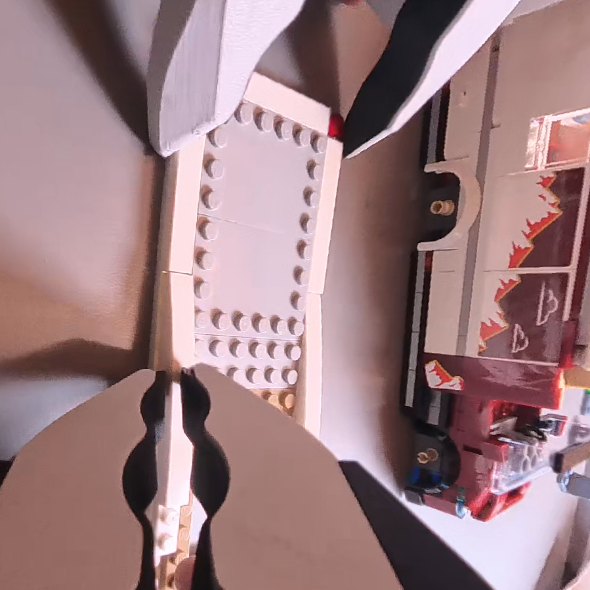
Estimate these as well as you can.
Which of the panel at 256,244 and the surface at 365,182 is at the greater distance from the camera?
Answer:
The surface at 365,182
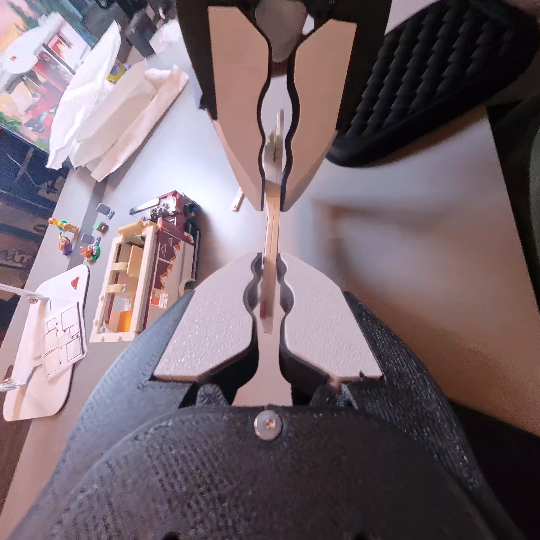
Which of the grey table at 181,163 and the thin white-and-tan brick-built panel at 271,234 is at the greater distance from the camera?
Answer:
The grey table
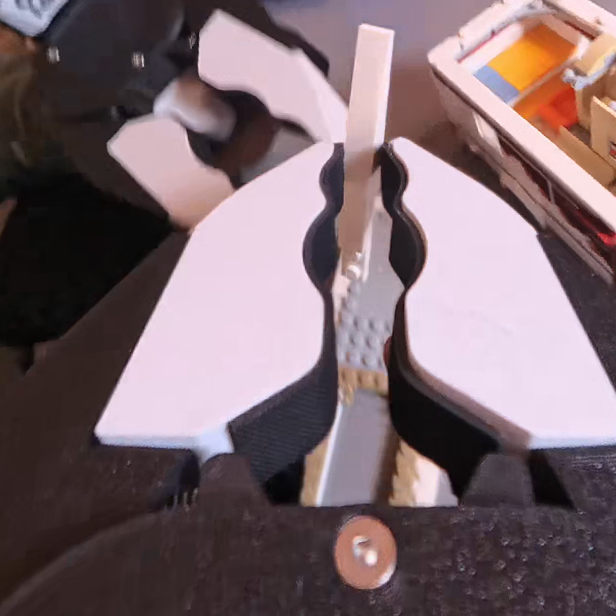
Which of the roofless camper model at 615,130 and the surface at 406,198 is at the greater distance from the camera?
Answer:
The roofless camper model at 615,130
